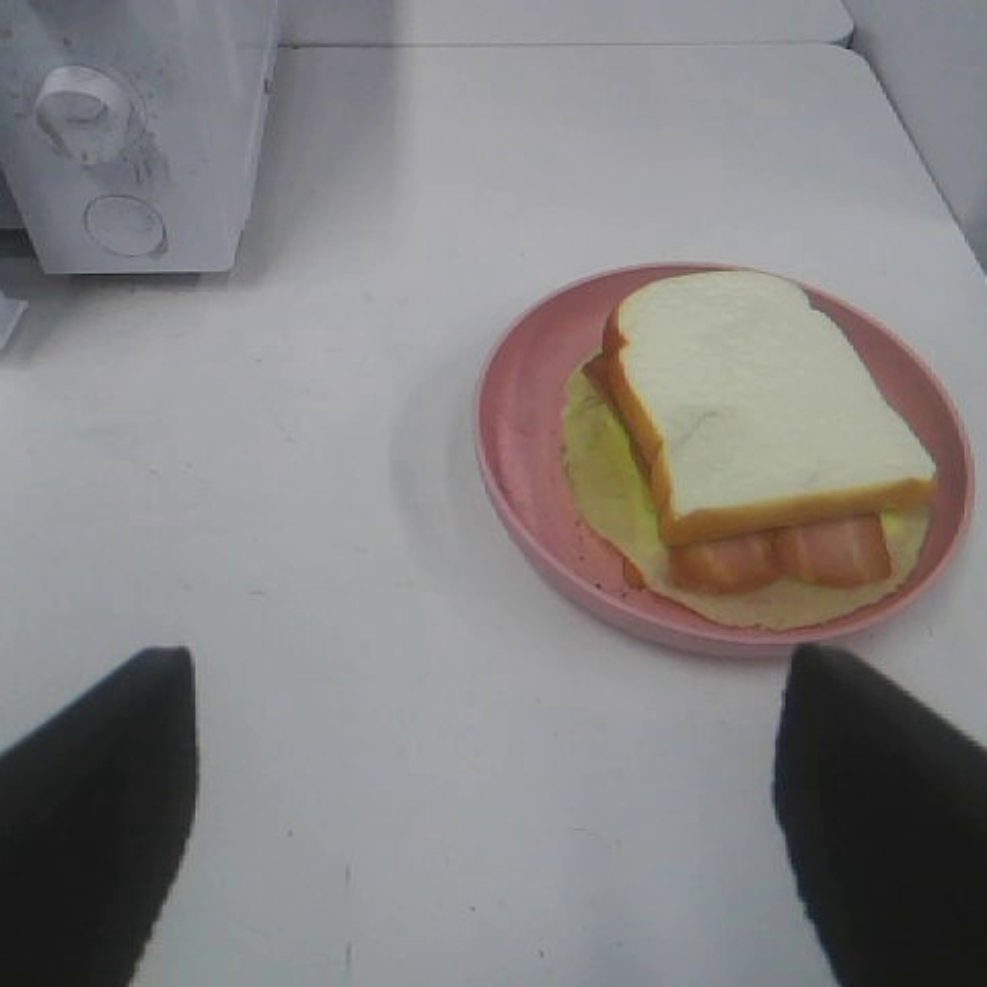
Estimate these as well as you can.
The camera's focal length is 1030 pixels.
If fog creeps into the image from the bottom edge, which of the sandwich or the round button near [124, 225] is swallowed first? -> the sandwich
If the camera pans left, will the round button near [124, 225] drift toward the middle of the frame? -> yes
If you scanned the image starting at its left edge, which would you reach last, the round button near [124, 225] or the sandwich? -> the sandwich
Along a one-metre shelf, which could you line up fewer of, end to end: the sandwich or the round button near [124, 225]? -> the sandwich
Which half of the picture (left or right) would you mask so that the sandwich disappears? -> right
Would recording the width of the round button near [124, 225] in place of the width of the sandwich overestimate or underestimate the true width of the sandwich? -> underestimate
